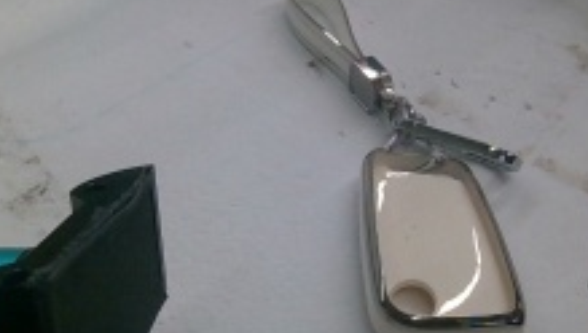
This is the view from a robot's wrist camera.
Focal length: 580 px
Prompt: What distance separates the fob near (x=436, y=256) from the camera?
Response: 0.162 metres.

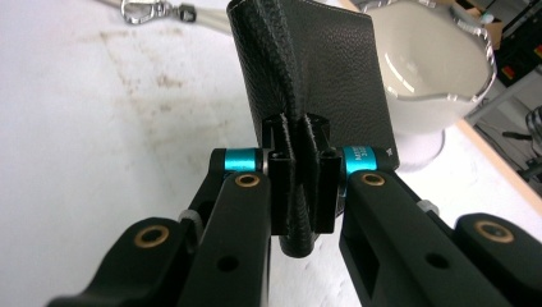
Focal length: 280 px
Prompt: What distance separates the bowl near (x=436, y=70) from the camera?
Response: 0.272 metres.

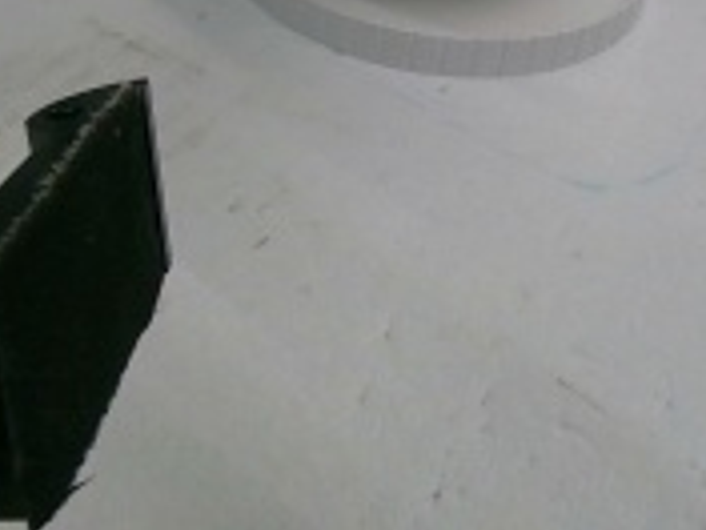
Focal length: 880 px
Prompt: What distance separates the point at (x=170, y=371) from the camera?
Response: 0.203 metres.

